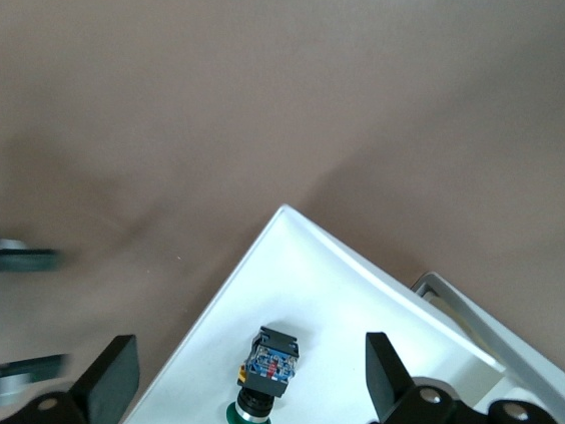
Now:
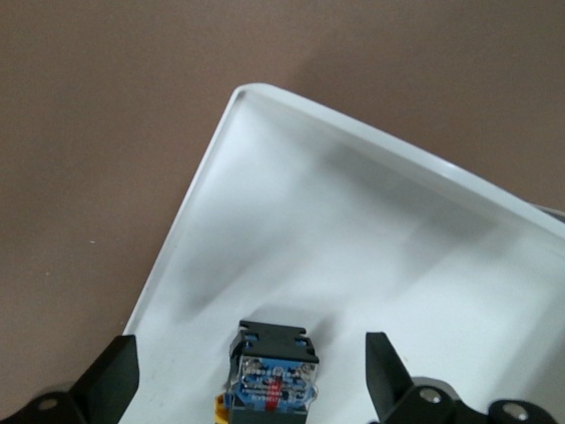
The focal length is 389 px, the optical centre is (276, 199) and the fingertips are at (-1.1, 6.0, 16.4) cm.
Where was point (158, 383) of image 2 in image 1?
[209, 351]
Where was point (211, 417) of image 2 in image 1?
[237, 375]
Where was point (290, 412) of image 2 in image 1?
[279, 380]
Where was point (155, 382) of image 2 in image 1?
[208, 350]
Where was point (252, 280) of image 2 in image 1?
[272, 307]
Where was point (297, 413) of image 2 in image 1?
[282, 382]
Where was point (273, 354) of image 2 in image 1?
[276, 348]
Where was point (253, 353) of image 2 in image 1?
[265, 345]
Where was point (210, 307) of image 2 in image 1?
[246, 316]
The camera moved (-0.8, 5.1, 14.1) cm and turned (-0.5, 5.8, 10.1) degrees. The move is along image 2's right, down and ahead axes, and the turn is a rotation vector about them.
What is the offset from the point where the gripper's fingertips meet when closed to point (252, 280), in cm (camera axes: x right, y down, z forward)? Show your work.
In image 1: (272, 307)
Lens distortion: small
With the camera's turn undone = (272, 307) rotated by (0.5, -5.8, -10.1) degrees = (252, 306)
Disparity in y = 306 - 280 = 26 px
Pixels from centre = 306 - 199 = 107 px
Depth = (focal length · move down - pixels from centre · move ahead) / disparity = (389 · 5.1 - 107 · 14.1) / 26 = (1983.9 - 1508.7) / 26 = 475.2 / 26 = 18.3 cm
Right of the camera = (x - centre x) · depth / focal length = (252 - 276) · 18.3 / 389 = -1.1 cm
Down from the camera = (y - centre y) · depth / focal length = (280 - 199) · 18.3 / 389 = 3.8 cm
From the fingertips = (right, down, depth) - fingertips = (-1.1, 3.8, 18.3) - (-1.1, 6.0, 16.4) = (0.0, -2.2, 1.9) cm
Between the fingers? no
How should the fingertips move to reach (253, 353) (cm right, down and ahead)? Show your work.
In image 1: (265, 345)
Lens distortion: small
With the camera's turn undone = (265, 345) rotated by (0.5, -5.8, -10.1) degrees = (251, 345)
Disparity in y = 345 - 353 = -8 px, too small to triangulate
Estimated depth ≈ 16.4 cm
Right of the camera = (x - centre x) · depth / focal length = (253 - 276) · 16.4 / 389 = -1.0 cm
Down from the camera = (y - centre y) · depth / focal length = (353 - 199) · 16.4 / 389 = 6.5 cm
From the fingertips = (right, down, depth) - fingertips = (-1.0, 6.5, 16.4) - (-1.1, 6.0, 16.4) = (0.1, 0.5, 0.0) cm
Between the fingers? yes
